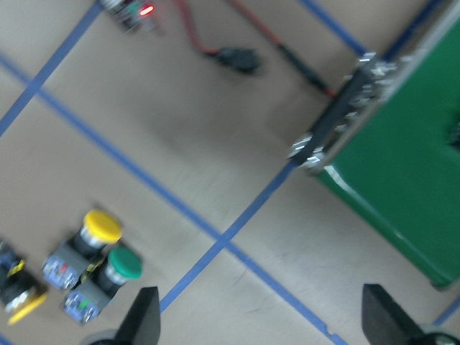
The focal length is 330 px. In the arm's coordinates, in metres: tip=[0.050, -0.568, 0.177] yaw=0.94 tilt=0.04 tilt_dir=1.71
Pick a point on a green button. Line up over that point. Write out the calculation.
Green button: pixel (123, 260)
Where the gripper would land: (239, 214)
Error right in the image ≈ -0.115 m
Error up in the image ≈ -0.038 m
Image right, in the arm's axes = (cos(yaw), sin(yaw)) = (cos(0.94), sin(0.94)) = (0.590, 0.808)
Image up, in the arm's axes = (-sin(yaw), cos(yaw)) = (-0.808, 0.590)
Move = error right × image right + error up × image up = -0.115 × (0.590, 0.808) + (-0.038) × (-0.808, 0.590) = (-0.037, -0.115) m
Target = tip + move = (0.050, -0.568) + (-0.037, -0.115) = (0.013, -0.683) m
Length of the move = √((-0.037)² + (-0.115)²) = 0.121 m
Already lined up (within 0.02 m)? 0.121 ≥ 0.02, so no
